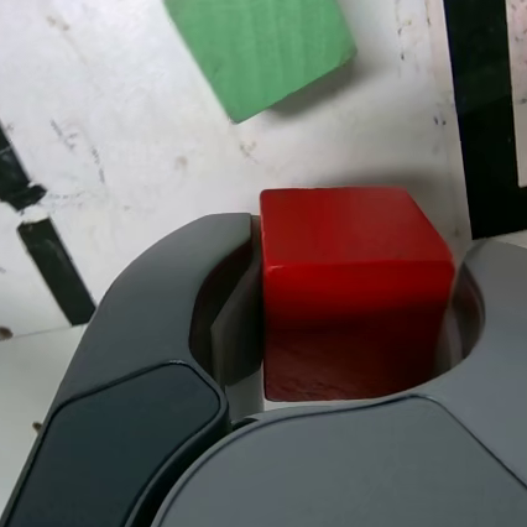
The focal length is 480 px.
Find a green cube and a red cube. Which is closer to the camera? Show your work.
Green cube: pixel (260, 38), depth ≈ 13.4 cm
Red cube: pixel (354, 286), depth ≈ 9.4 cm
Comparison: 9.4 < 13.4
Answer: red cube
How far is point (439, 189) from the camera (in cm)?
18.2
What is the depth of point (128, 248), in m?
0.218
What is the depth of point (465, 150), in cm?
17.4
